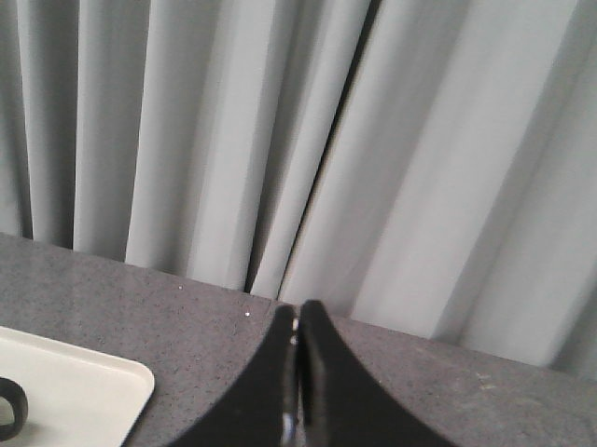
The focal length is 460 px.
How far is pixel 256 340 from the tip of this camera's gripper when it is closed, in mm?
504

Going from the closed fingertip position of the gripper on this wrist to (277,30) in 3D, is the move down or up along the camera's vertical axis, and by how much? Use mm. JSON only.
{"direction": "up", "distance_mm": 250}

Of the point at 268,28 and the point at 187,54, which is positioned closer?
the point at 268,28

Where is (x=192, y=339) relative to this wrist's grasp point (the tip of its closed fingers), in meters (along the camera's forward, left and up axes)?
(0.460, 0.132, -0.127)

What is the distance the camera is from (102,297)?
613mm

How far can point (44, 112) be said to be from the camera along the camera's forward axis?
64.0cm

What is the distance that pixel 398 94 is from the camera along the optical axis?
1.922 feet

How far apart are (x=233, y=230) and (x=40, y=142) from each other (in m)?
0.30

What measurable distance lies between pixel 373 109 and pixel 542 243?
307 mm

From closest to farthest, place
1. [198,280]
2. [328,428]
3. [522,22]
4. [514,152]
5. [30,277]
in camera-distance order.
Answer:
1. [328,428]
2. [522,22]
3. [514,152]
4. [30,277]
5. [198,280]

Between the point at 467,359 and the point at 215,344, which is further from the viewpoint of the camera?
the point at 467,359

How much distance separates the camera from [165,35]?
0.56m

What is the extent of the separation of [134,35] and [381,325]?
549mm

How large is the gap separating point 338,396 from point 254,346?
1.765ft

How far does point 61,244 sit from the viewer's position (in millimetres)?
740

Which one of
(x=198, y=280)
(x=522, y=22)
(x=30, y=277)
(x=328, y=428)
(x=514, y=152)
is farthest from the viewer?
(x=198, y=280)

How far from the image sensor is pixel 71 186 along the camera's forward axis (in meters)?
0.71

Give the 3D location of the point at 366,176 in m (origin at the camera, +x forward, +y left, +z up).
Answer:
(0.626, -0.096, 0.050)

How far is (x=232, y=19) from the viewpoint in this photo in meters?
0.57

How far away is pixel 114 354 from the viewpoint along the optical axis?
1.733 ft

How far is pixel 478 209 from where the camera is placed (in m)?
0.60

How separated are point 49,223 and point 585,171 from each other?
0.76m

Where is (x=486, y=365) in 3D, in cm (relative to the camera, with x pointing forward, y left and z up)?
(65.7, -27.1, -21.7)

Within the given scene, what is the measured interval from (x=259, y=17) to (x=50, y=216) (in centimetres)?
43.8

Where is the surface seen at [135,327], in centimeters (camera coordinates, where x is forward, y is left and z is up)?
(57.6, 19.9, -14.3)

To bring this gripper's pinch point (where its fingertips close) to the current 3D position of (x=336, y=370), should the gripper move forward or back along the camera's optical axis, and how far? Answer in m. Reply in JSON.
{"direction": "back", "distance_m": 0.036}

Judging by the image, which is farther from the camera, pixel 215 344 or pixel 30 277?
pixel 30 277
